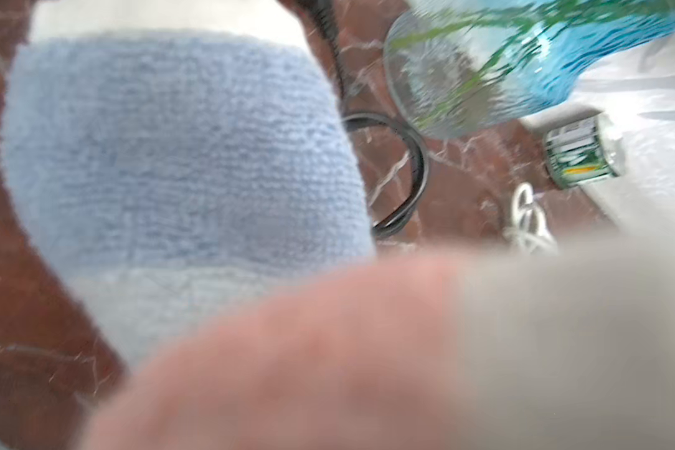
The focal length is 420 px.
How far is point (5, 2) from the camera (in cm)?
22.5
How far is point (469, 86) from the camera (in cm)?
35.1
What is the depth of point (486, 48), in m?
0.329
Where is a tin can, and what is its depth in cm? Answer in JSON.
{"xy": [586, 151], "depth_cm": 49.4}
